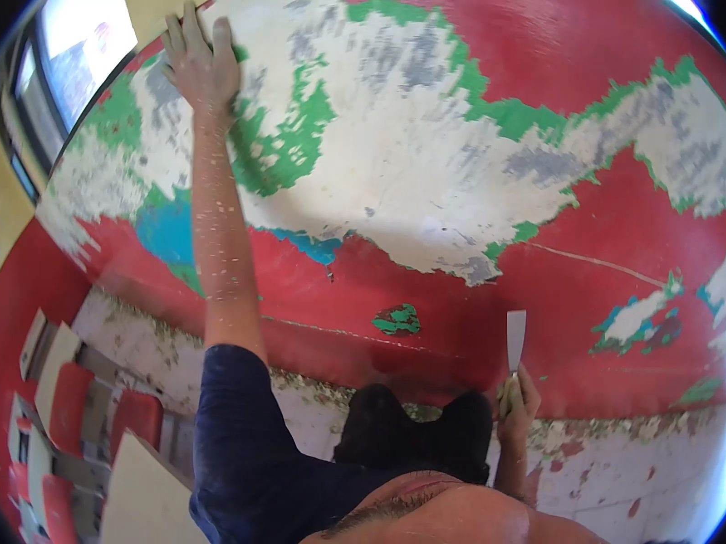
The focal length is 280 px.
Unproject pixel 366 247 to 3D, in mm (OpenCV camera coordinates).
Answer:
(5, -37, 424)

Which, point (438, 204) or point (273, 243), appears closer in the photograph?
point (438, 204)

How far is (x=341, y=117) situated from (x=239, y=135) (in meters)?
0.15

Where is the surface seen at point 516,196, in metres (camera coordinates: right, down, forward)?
(0.174, -0.088, 0.276)

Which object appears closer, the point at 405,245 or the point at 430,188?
the point at 430,188

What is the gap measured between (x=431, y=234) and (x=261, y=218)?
27.7 cm

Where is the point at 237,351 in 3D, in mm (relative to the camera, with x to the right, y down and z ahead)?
(-133, 82, 265)

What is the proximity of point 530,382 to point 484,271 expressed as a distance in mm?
194

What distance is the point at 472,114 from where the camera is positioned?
0.739 ft

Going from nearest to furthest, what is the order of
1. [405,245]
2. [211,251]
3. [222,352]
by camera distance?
[222,352] < [211,251] < [405,245]

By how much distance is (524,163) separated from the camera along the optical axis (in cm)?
24.2

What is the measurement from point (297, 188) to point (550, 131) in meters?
0.32

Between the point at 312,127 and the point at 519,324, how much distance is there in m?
0.40

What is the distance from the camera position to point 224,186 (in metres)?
0.29

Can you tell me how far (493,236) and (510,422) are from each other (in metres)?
0.29

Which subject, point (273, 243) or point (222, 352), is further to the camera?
point (273, 243)

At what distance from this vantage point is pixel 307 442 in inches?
40.06

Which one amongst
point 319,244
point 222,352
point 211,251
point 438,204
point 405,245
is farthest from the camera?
point 319,244

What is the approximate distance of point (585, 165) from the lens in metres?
0.21

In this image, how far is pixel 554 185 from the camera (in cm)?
24.4

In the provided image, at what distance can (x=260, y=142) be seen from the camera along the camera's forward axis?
31.9cm

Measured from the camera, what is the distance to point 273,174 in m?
0.36

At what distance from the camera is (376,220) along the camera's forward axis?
0.37m
